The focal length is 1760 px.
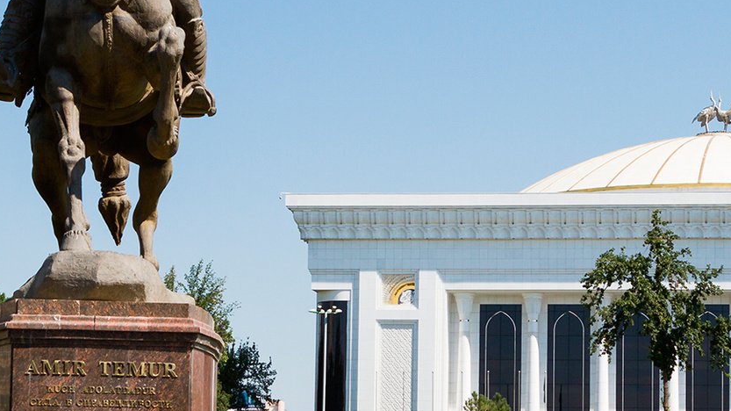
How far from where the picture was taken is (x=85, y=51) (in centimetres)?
1394

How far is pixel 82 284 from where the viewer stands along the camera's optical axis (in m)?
13.1

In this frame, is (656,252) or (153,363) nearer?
(153,363)

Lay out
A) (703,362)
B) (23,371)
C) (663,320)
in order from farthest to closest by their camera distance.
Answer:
(703,362) → (663,320) → (23,371)

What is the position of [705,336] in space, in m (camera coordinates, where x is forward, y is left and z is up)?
(51.18, -9.91, -3.83)

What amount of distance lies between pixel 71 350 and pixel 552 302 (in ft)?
219

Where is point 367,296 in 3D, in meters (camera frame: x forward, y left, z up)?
(77.50, -0.08, -4.00)

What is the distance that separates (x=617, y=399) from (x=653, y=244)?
2913cm

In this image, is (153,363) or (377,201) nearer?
(153,363)

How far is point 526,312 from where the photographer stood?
255ft

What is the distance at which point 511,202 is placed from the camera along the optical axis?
7678 cm

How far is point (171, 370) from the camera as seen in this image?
12798 millimetres

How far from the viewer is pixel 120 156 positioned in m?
15.2

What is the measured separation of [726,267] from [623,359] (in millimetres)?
6228

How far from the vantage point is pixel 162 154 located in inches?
581

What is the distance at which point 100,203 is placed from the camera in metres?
15.2

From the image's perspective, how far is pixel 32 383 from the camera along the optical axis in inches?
500

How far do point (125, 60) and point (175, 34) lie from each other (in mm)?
457

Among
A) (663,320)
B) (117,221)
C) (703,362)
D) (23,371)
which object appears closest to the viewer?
(23,371)

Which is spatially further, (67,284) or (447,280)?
(447,280)

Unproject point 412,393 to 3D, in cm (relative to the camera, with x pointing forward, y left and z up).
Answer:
(7664, -203, -820)

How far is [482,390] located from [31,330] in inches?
2633

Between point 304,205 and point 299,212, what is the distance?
420 mm
